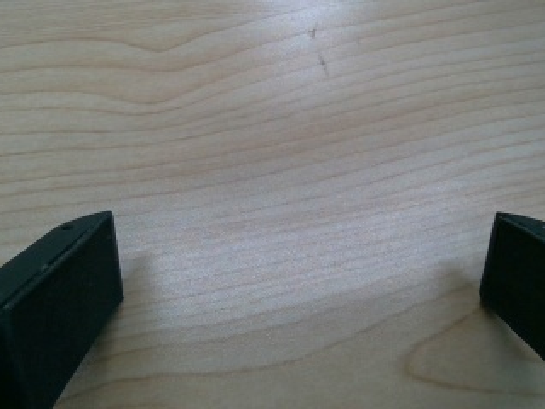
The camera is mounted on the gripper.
Operator: From the viewpoint of this shot, is the point at <278, 285> under 4.7 cm away? Write 1 for yes and 0 for no.
Robot: 0
Operator: What's the camera depth reading for the point at <339, 167> in centimeters? Digits only.
Robot: 11.5
Operator: Which of the point at <428, 135> and the point at <435, 370> is the camera farther from?
Robot: point at <428, 135>
Operator: Tell me the distance from the viewpoint to the point at <201, 212>. (Unit: centimeters) Digits only.
Robot: 10.8
Operator: Report the depth value at the point at <159, 379>. (Unit: centimeters) Digits only.
Robot: 8.8
Operator: Where along the depth axis is the point at <154, 242>, counting from the camera in centimeters? Digits only.
Robot: 10.3
